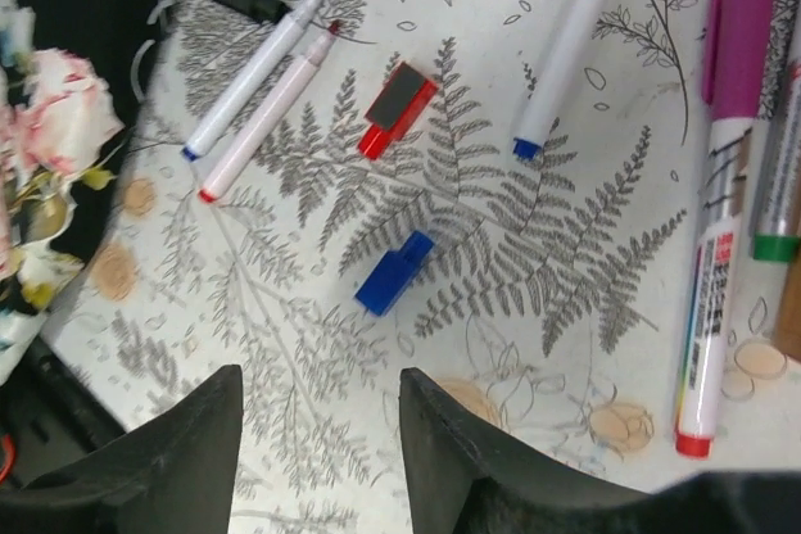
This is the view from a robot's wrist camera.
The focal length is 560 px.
the blue cap seen at (396, 271) forward distance from tips along the tool axis: 0.057 meters.
L/R of the red cap seen at (693, 447) w.r.t. gripper: Right.
